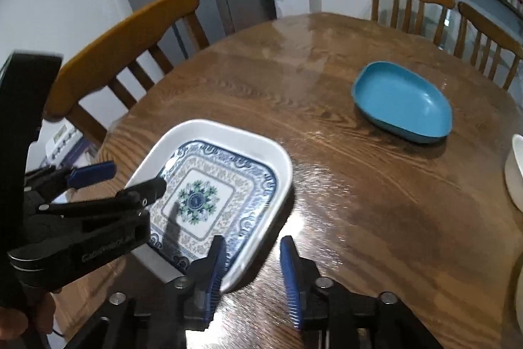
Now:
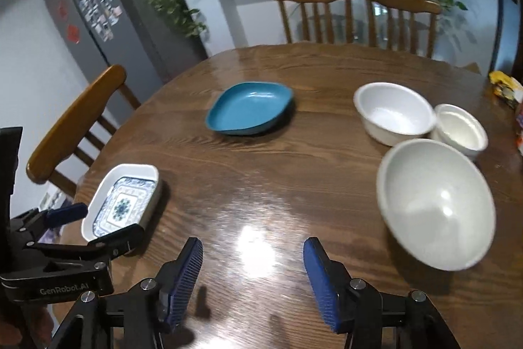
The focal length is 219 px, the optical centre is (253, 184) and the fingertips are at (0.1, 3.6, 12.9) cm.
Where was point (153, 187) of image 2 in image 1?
[267, 177]
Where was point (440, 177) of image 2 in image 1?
out of view
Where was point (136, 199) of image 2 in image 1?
[231, 190]
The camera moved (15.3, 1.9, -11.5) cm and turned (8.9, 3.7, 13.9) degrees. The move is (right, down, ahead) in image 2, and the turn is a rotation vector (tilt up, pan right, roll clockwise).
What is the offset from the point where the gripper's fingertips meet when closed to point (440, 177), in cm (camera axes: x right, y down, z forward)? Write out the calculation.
In image 1: out of view, so can't triangulate
Depth ≈ 18.0 cm
Right of the camera ≈ 20.9 cm
Down from the camera ≈ -0.8 cm
From the fingertips = (right, down, depth) - fingertips = (20.9, -0.8, 18.0) - (0.1, 3.6, 12.9) = (20.8, -4.4, 5.1) cm
Is that point where the fingertips would close? no
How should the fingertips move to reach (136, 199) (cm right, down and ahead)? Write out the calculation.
In image 1: (231, 190)
Lens distortion: too large to triangulate
Depth ≈ 30.2 cm
Right of the camera ≈ -17.9 cm
Down from the camera ≈ 2.2 cm
From the fingertips = (right, down, depth) - fingertips = (-17.9, 2.2, 30.2) - (0.1, 3.6, 12.9) = (-18.0, -1.4, 17.3) cm
Is that point where the fingertips would close? no
